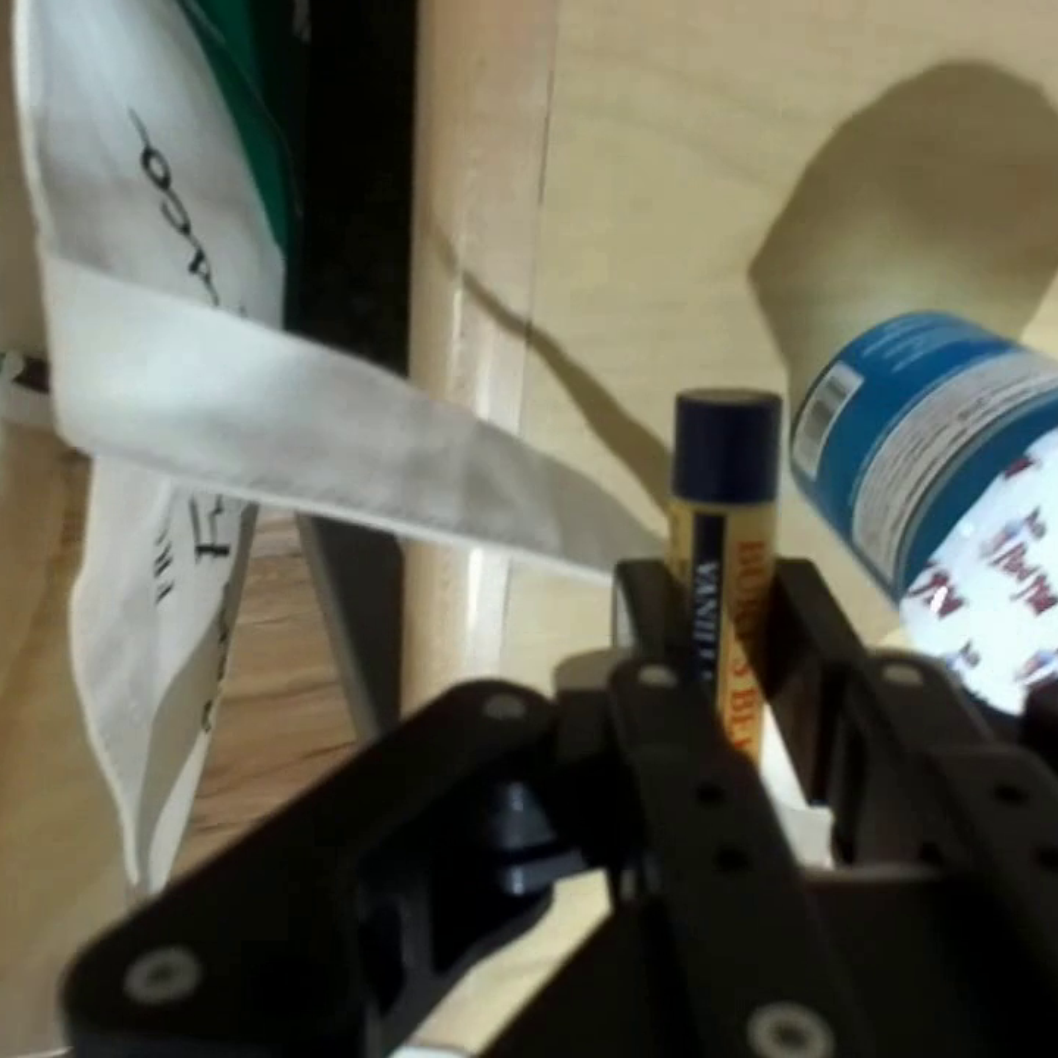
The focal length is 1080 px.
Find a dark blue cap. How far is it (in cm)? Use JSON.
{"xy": [729, 420], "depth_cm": 15.2}
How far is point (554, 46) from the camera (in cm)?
23.6
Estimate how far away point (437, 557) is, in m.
0.31
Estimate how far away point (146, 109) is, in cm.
25.8
